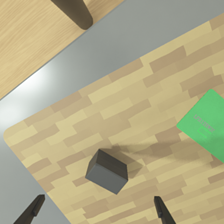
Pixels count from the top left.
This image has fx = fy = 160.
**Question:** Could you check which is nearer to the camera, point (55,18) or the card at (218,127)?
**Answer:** The card at (218,127) is closer to the camera.

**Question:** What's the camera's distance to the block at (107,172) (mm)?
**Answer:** Depth: 165 mm.

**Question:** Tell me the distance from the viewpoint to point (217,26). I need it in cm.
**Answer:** The depth is 14.9 cm.

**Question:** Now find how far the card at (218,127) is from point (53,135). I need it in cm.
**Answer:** My estimate is 18.7 cm.

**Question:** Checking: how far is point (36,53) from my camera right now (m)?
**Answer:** About 0.953 m.

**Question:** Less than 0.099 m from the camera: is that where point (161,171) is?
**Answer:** no

